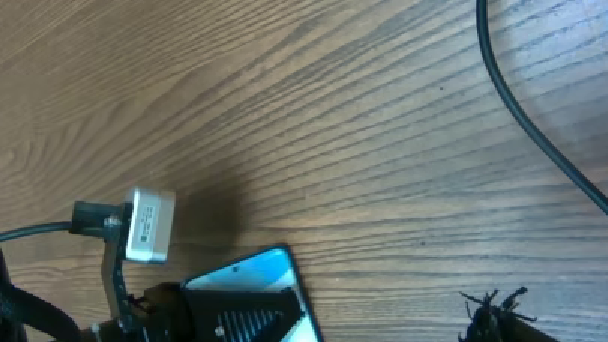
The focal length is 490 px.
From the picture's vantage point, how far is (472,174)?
0.900ft

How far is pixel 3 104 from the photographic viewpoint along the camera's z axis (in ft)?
1.565

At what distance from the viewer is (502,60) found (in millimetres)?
259

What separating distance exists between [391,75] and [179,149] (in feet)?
0.564

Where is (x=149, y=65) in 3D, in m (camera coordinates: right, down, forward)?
(-0.123, -0.084, 0.371)

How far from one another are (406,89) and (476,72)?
0.122 ft

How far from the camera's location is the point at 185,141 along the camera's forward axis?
364 millimetres

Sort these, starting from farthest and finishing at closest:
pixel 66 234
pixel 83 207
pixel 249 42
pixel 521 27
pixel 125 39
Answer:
pixel 66 234
pixel 125 39
pixel 249 42
pixel 83 207
pixel 521 27

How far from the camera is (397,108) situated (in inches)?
11.29

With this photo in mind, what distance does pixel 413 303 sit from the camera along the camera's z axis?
30.0 centimetres

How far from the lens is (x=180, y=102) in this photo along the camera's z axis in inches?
14.22

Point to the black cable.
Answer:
[541,140]

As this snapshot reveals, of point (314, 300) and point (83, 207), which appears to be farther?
point (314, 300)

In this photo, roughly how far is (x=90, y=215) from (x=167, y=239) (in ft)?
0.166

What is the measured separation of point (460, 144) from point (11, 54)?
438 millimetres

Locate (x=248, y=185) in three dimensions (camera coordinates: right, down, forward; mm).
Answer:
(-40, 10, 343)

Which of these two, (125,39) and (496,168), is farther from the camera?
(125,39)

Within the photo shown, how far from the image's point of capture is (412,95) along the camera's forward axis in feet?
0.924
